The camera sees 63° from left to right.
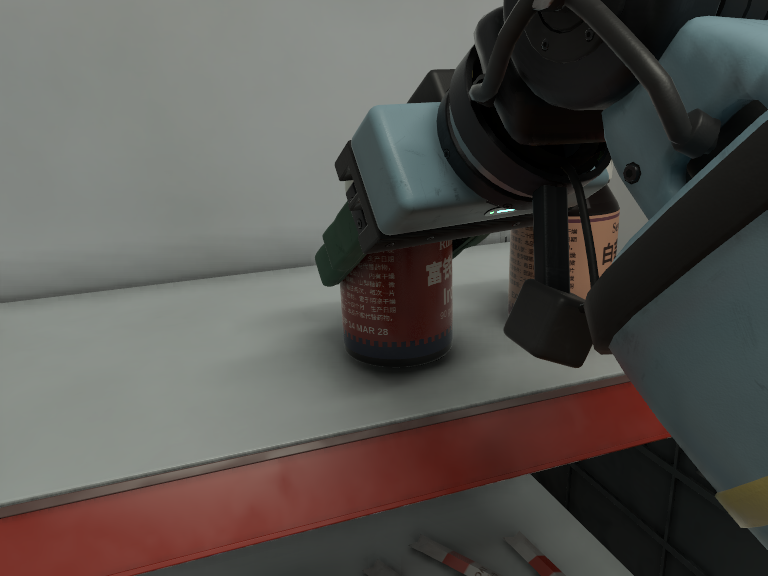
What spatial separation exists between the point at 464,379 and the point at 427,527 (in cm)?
36.3

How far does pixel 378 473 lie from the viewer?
0.953 feet

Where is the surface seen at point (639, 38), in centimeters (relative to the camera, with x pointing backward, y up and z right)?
(-15.9, 6.3, 6.5)

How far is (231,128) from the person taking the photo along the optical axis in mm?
525

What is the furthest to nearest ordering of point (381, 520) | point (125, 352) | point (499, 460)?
point (381, 520), point (125, 352), point (499, 460)

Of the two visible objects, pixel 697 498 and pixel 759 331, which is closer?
pixel 759 331

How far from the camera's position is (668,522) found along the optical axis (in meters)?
0.590

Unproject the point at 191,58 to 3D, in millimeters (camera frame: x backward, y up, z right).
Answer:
(-500, 183, -154)

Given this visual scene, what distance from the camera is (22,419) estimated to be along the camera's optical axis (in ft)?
1.032

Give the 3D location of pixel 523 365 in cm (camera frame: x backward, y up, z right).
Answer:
(-35.8, -4.4, 8.0)

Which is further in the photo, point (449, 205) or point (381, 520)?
point (381, 520)

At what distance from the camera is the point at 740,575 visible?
52.2 centimetres

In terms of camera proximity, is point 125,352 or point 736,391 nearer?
point 736,391

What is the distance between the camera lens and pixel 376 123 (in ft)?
0.809

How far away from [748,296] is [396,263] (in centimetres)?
22.2

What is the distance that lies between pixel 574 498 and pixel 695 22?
68.1 cm

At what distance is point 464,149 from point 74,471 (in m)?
0.212

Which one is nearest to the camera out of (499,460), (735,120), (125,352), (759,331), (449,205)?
(759,331)

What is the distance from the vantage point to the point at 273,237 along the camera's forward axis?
563 millimetres

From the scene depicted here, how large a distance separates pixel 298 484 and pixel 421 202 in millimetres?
137

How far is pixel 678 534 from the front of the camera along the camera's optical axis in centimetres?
58.4

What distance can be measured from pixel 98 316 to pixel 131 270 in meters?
0.078

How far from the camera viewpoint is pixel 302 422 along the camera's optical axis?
30.4 centimetres
